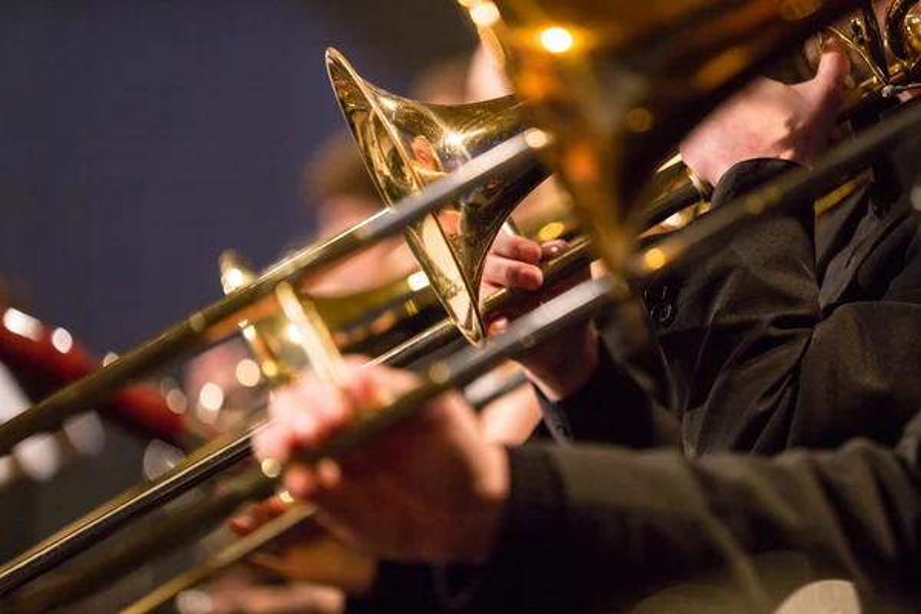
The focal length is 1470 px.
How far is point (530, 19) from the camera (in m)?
0.732
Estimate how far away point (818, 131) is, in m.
0.952
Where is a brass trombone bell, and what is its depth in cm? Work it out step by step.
Location: (425, 160)
Edges: (333, 49), (481, 338)
Size in the image = sqrt((481 - 333)**2 + (338 - 49)**2) = 325 px
Actual size ~ 20.5 cm
Depth = focal length * actual size / size in the image = 1470 * 20.5 / 325 = 92.7 cm
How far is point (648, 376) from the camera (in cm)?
107.0
